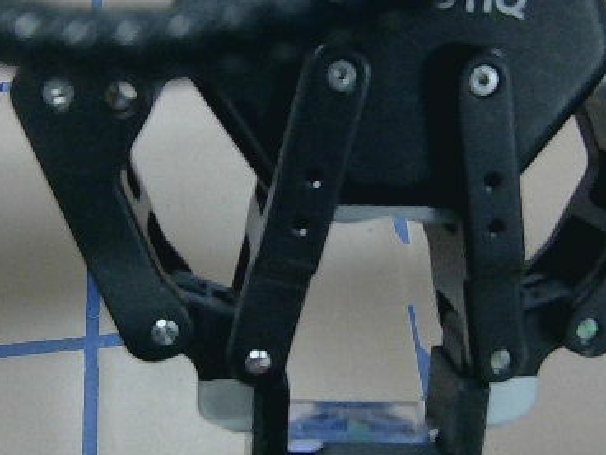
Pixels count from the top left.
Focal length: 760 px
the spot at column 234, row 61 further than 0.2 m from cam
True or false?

false

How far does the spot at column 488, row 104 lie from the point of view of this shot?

0.138 m

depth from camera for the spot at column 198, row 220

0.601 m

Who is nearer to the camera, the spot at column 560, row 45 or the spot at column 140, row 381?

the spot at column 560, row 45

